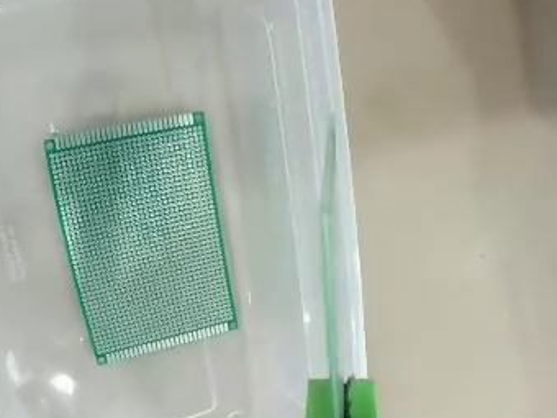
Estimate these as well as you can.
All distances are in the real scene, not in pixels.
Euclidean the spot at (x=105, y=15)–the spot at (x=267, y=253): 5.9 inches
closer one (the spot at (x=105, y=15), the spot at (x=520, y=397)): the spot at (x=105, y=15)
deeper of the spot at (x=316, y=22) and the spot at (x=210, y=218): the spot at (x=210, y=218)
